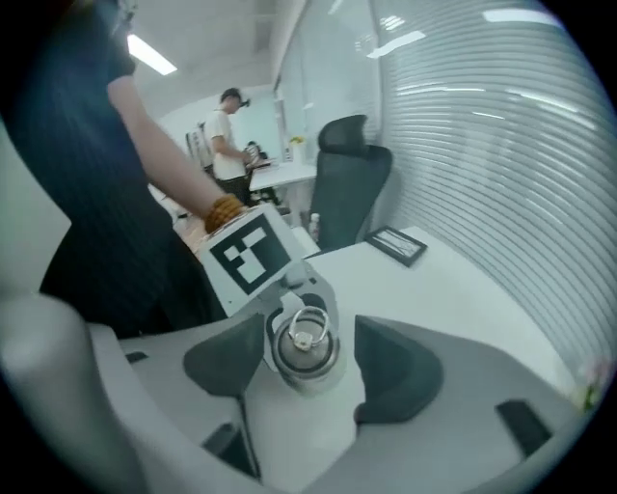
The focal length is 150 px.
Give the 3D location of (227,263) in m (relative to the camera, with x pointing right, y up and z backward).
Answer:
(-0.061, -0.014, -0.100)

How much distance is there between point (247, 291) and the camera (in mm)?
110

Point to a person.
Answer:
(227, 134)

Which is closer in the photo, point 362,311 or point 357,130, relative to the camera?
point 362,311

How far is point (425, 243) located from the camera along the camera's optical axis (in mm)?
366

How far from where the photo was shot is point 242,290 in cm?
10.7

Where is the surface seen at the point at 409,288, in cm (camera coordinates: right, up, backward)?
(21.0, -9.3, -26.3)

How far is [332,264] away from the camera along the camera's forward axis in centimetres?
34.4

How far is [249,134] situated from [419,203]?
334.4cm

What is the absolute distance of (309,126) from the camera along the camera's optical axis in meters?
1.101

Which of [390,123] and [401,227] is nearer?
[390,123]

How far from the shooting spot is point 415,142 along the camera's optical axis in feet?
1.181

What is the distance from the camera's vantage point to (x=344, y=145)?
0.541 metres

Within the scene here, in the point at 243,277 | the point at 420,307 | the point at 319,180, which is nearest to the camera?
the point at 243,277

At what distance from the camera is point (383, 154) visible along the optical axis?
0.442 meters

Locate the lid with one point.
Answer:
[305, 341]

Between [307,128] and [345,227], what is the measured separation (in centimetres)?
115.7

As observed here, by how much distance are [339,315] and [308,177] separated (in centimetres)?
90.5

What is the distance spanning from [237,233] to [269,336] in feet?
0.416
